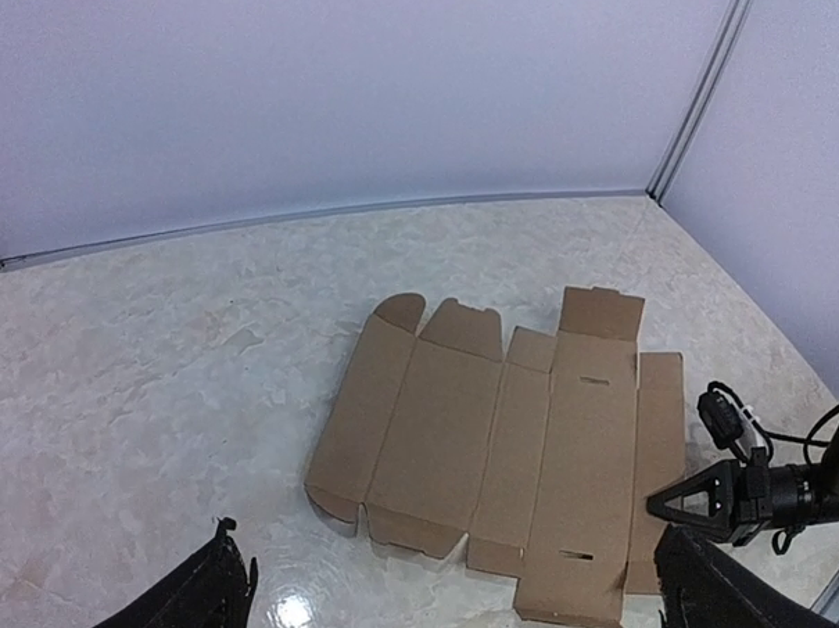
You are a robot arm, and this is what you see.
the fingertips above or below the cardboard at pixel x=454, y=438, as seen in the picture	below
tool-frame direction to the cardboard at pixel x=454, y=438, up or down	down
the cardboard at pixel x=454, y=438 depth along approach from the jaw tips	28.2 cm
